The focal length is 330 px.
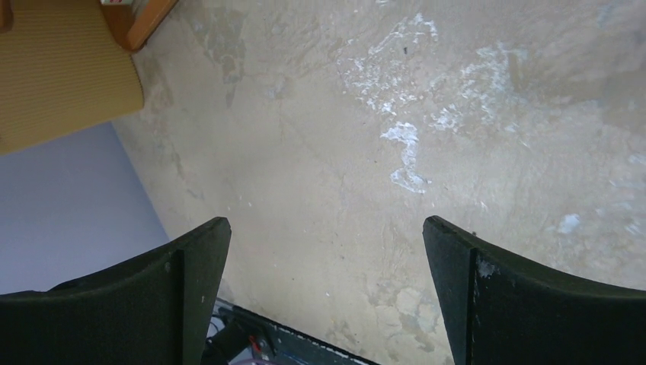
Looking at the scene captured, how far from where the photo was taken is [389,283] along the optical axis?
0.34 meters

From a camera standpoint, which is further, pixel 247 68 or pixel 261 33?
pixel 247 68

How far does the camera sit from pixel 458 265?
11.1cm

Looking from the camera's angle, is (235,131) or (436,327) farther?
(235,131)

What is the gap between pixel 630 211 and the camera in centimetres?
17.9

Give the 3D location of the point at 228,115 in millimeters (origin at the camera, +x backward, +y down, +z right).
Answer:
(-412, -90, -125)

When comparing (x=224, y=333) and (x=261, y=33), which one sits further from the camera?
(x=224, y=333)

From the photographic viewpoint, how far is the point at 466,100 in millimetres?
213

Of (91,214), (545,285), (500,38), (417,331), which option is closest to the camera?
(545,285)

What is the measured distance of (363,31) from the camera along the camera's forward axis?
242mm

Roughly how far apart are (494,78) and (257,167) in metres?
0.29

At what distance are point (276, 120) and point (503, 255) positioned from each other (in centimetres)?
29.4

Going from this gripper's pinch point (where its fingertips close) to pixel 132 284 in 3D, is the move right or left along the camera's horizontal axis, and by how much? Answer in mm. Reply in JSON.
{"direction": "left", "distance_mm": 44}

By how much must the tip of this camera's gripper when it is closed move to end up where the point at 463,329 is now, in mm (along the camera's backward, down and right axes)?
(42, 31, 46)

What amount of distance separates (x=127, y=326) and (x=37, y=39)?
563 mm

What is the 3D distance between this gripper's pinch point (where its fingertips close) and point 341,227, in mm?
206

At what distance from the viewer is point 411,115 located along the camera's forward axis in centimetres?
24.4

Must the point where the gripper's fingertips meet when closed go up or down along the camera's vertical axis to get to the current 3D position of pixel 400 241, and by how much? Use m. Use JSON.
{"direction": "down", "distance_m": 0.034}

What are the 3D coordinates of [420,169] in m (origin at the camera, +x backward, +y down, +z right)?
(-0.257, -0.013, 0.072)

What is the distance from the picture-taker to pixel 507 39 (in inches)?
7.26

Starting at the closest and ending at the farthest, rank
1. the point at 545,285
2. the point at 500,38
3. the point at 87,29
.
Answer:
the point at 545,285, the point at 500,38, the point at 87,29

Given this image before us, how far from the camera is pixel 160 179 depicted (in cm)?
69.5

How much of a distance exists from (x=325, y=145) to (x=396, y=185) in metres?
0.08

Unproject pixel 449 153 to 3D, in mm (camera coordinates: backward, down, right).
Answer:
(-236, -24, 87)

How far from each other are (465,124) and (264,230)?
0.33 meters

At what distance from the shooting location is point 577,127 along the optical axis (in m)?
0.18

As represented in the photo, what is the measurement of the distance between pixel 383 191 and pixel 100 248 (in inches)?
30.13
